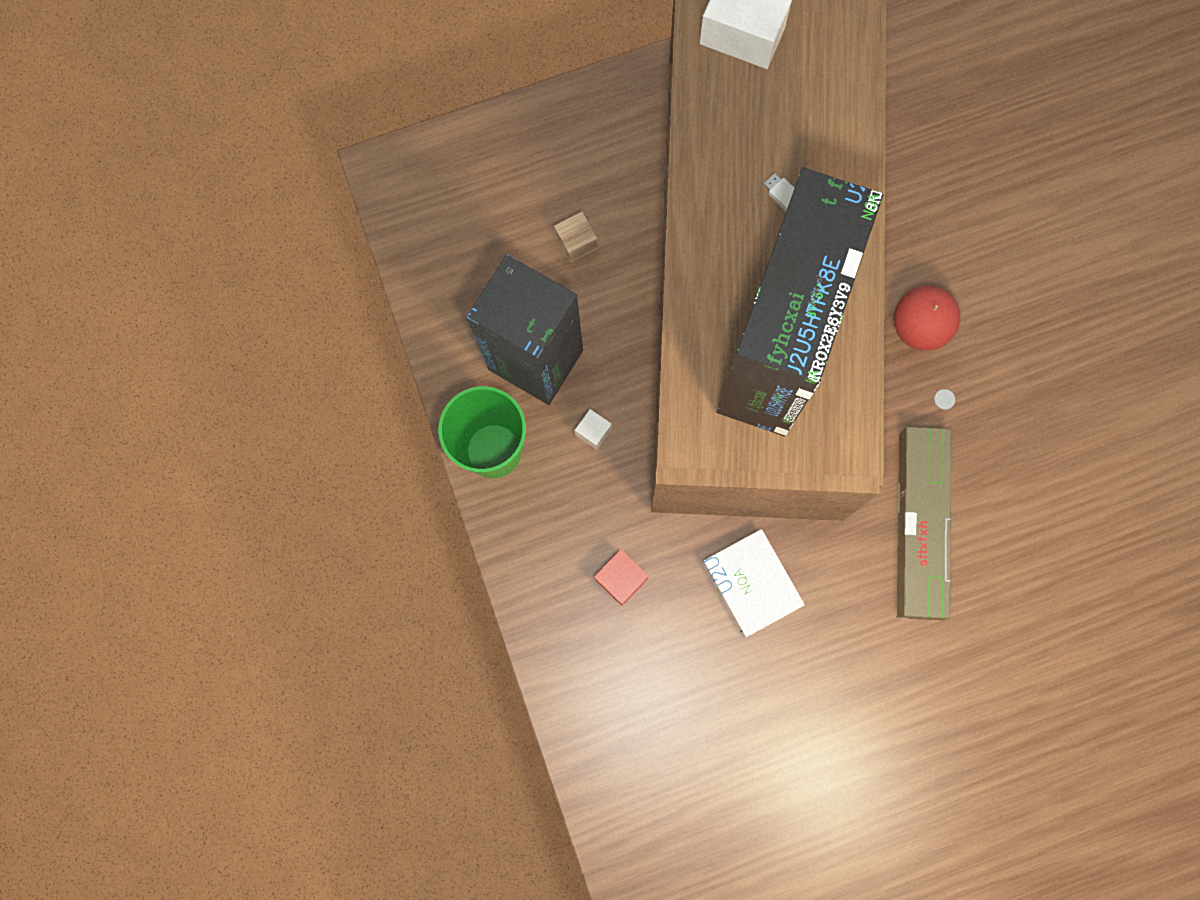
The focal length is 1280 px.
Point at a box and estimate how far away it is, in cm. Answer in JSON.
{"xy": [800, 301], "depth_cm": 94.7}
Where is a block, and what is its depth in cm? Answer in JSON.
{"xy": [593, 429], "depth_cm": 130.2}
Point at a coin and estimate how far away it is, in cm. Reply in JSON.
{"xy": [944, 399], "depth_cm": 132.8}
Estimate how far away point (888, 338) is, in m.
1.343
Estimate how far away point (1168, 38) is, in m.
1.399
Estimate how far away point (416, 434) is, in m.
2.209
